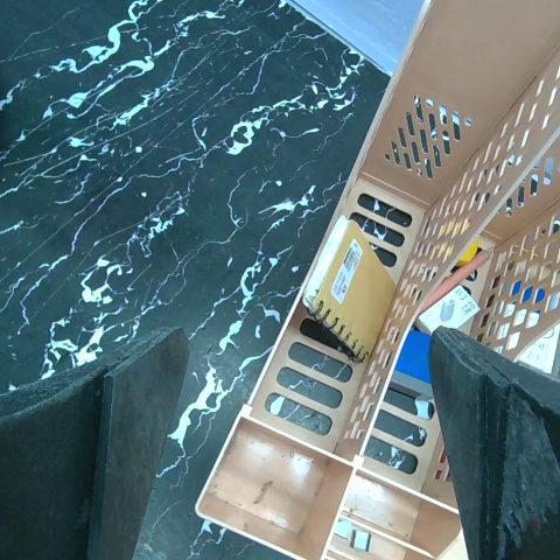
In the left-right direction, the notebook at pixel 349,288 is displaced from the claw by 2.7 centimeters to the right.
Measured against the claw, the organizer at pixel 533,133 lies right.
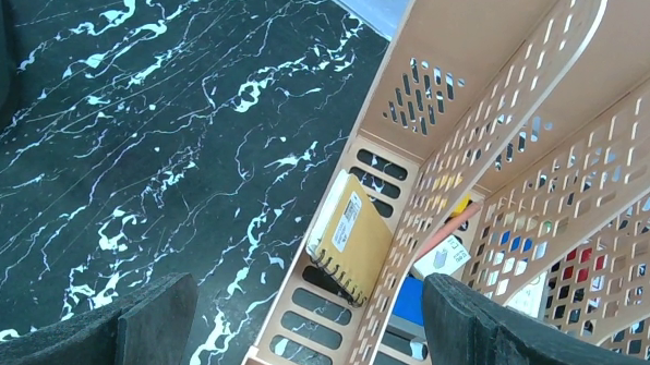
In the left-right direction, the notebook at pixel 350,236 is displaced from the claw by 2.9 centimeters to the right.
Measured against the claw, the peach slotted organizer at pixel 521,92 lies right.
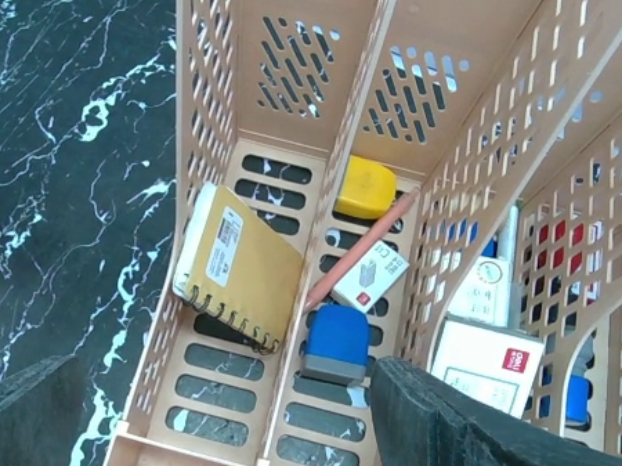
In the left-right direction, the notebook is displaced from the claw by 0.3 centimeters to the right.
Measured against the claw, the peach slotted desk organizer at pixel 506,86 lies right.
